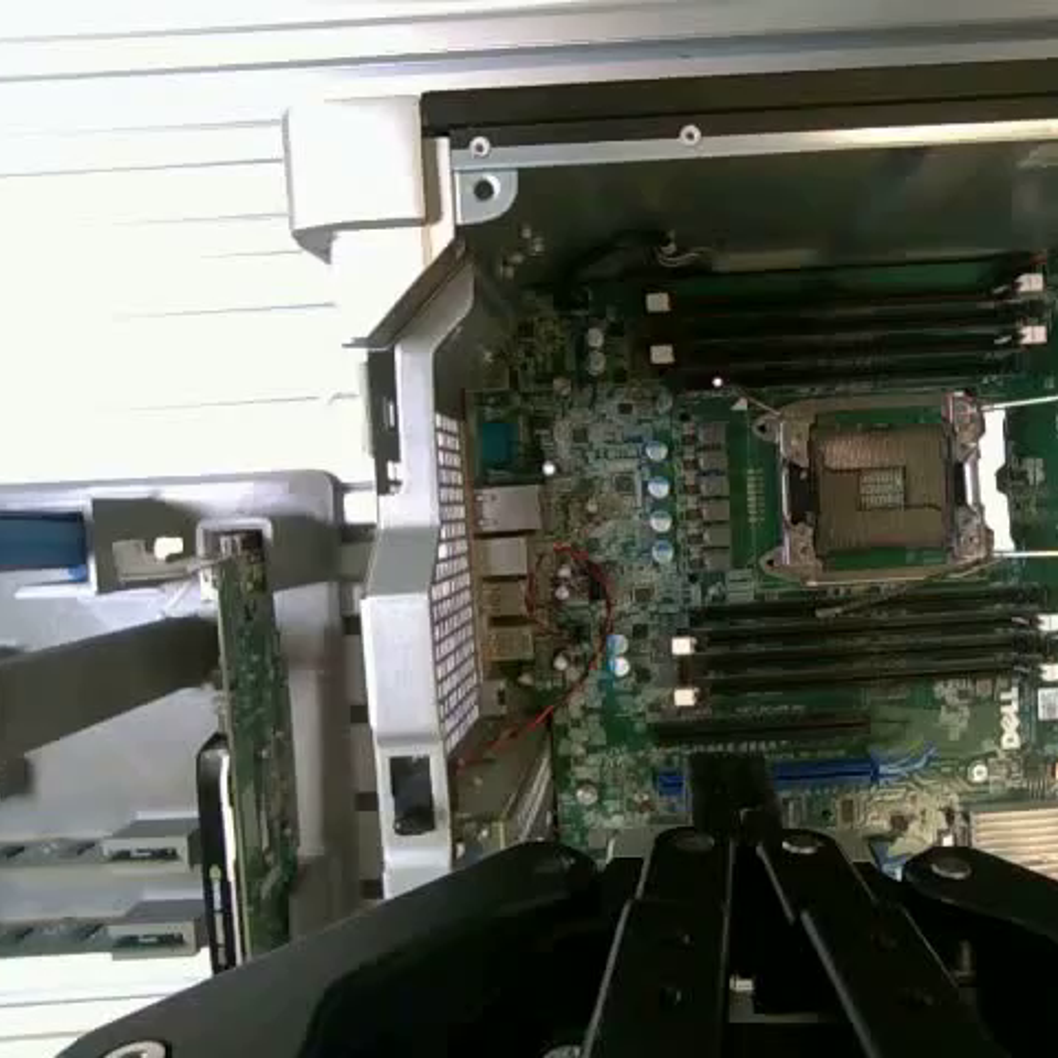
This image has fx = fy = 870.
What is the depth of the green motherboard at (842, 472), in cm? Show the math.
Actual size ≈ 23.2 cm
Endpoints: (836, 269), (855, 827)
Size in pixels = √((855 − 836)² + (827 − 269)²) = 558 px
Depth = focal length × actual size ÷ size in pixels = 870 × 23.2 ÷ 558 = 36.2 cm
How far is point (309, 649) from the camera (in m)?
0.376
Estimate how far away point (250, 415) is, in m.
0.375
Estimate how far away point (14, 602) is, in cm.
36.9
